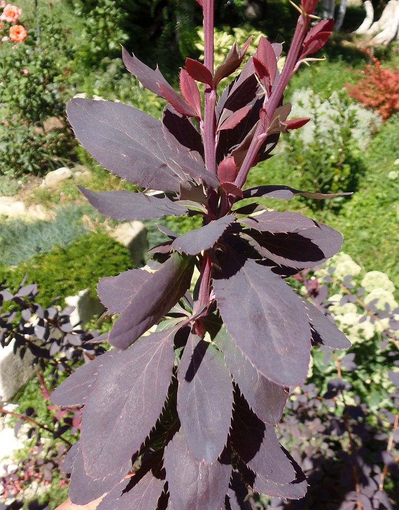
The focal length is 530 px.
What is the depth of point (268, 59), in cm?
18.1
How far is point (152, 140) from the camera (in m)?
0.196
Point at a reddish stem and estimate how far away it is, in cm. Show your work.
Position in the image: (275, 97)
Edges: (239, 186), (308, 16)
Size in pixels = sqrt((308 - 239)**2 + (186 - 16)**2) = 183 px
Physical size ~ 6.2 cm
Depth = focal length * physical size / size in pixels = 530 * 6.2 / 183 = 18.0 cm
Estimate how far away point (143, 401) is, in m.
0.191
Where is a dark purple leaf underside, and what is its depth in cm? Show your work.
Position in the image: (126, 404)
Edges: (90, 476), (162, 332)
Size in pixels = sqrt((162 - 90)**2 + (476 - 332)**2) = 161 px
Physical size ~ 5.8 cm
Depth = focal length * physical size / size in pixels = 530 * 5.8 / 161 = 19.1 cm
